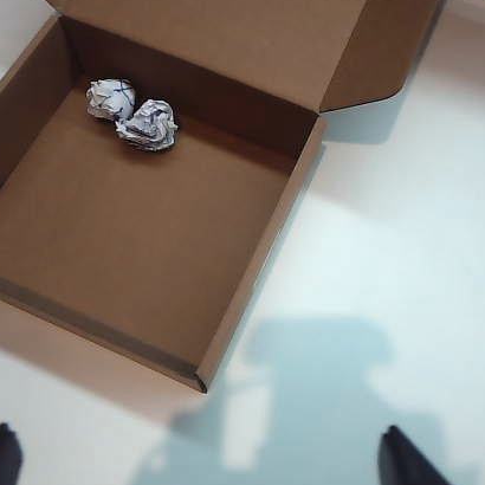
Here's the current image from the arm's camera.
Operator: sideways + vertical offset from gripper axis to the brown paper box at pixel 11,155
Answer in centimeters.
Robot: Left 17.1 centimeters and down 7.2 centimeters
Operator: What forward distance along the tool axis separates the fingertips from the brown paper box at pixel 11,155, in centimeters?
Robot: 29.6 centimeters
